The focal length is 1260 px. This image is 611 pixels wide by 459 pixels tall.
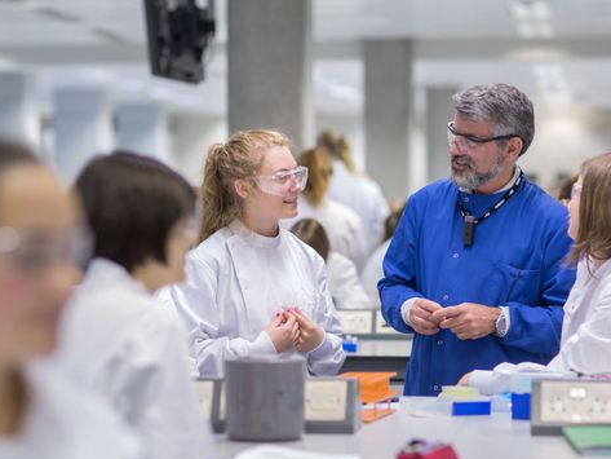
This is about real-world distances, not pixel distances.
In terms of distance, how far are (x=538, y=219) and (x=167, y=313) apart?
2057mm

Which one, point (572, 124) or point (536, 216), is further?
point (572, 124)

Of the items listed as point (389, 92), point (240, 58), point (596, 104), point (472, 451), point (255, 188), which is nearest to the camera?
point (472, 451)

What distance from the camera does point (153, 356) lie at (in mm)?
2096

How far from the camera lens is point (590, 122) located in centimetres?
2844

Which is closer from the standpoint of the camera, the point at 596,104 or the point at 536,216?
the point at 536,216

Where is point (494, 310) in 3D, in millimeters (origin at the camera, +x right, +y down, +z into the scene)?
(580, 250, 3842)

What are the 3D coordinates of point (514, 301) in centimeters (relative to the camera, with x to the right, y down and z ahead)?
(66, 23, 396)

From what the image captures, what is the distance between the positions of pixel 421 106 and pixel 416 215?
23332mm

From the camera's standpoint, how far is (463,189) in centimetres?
409

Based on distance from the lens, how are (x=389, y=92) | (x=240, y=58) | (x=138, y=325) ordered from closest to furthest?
(x=138, y=325)
(x=240, y=58)
(x=389, y=92)

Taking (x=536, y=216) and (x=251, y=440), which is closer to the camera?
(x=251, y=440)

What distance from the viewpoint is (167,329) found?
84.3 inches

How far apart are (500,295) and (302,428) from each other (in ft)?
3.95

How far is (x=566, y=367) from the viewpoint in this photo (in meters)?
3.41

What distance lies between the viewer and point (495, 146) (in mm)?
3981

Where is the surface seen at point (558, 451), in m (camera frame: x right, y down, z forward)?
(0.57, 0.50, 2.82)

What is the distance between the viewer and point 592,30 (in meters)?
16.2

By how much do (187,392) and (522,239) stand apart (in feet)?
6.78

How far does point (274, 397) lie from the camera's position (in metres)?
2.91

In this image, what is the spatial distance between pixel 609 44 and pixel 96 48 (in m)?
7.03

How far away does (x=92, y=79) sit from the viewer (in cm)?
2146

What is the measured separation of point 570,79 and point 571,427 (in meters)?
19.3
